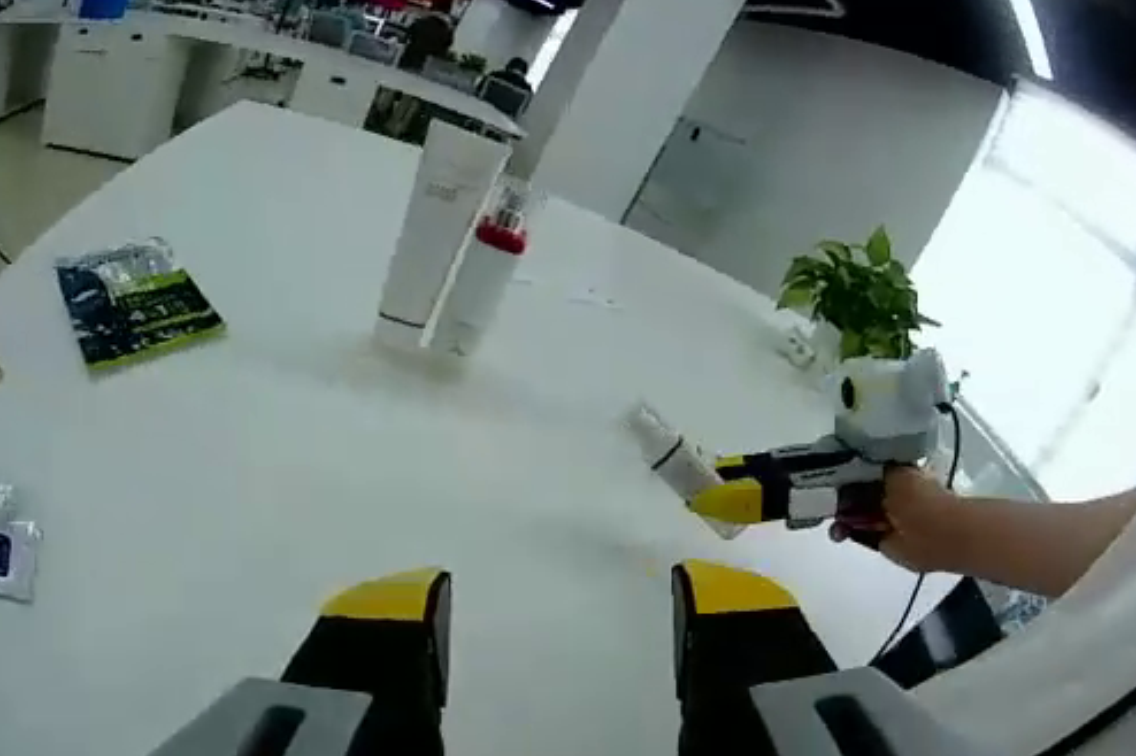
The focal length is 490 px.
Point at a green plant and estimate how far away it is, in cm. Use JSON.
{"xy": [849, 286], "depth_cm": 90.7}
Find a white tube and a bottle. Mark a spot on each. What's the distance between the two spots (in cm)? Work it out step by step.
White tube: at (463, 164), depth ≈ 31.7 cm
Bottle: at (497, 244), depth ≈ 34.5 cm
Difference in the image plane ≈ 5.7 cm
Depth difference = 34.5 - 31.7 = 2.8 cm
Straight-line distance = √(difference in the image plane² + depth difference²) = √(5.7² + 2.8²) = 6.4 cm
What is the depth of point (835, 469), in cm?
28.1
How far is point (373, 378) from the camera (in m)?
0.348
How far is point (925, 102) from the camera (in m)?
1.902
